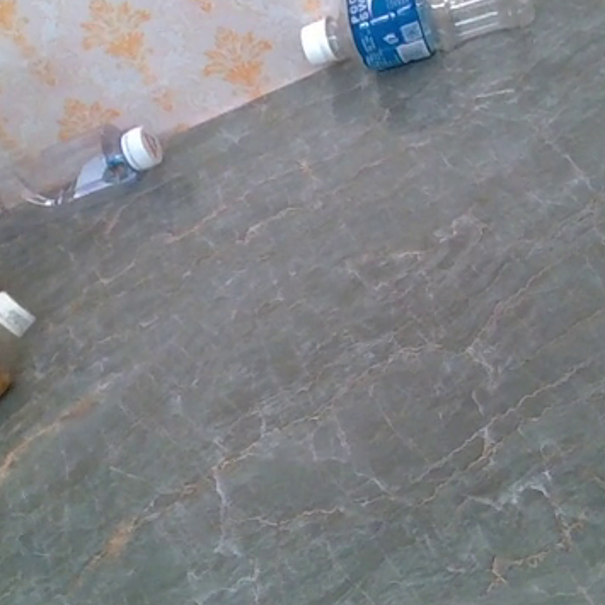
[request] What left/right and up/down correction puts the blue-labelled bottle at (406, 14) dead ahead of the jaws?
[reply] right by 7.6 centimeters and up by 3.9 centimeters
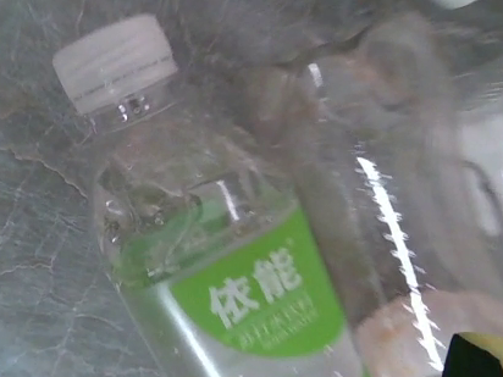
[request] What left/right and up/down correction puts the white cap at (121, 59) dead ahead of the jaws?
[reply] left by 2.2 centimeters and up by 4.7 centimeters
